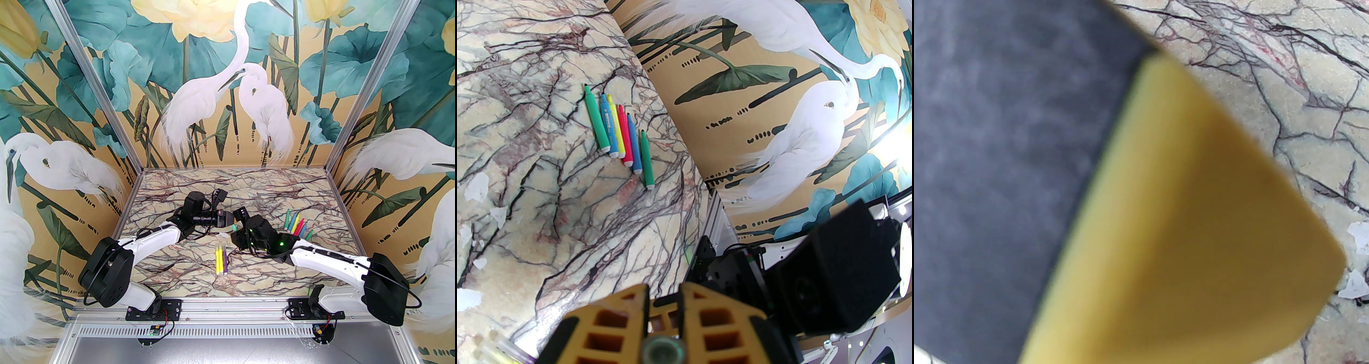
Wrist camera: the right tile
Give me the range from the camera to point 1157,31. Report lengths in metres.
Roughly 0.370 metres.
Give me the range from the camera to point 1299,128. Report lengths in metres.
Roughly 0.267 metres.
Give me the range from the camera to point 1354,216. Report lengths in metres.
Roughly 0.222 metres.
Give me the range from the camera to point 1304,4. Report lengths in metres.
Roughly 0.331 metres.
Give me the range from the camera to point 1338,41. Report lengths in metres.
Roughly 0.294 metres.
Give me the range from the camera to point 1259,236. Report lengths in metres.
Roughly 0.029 metres.
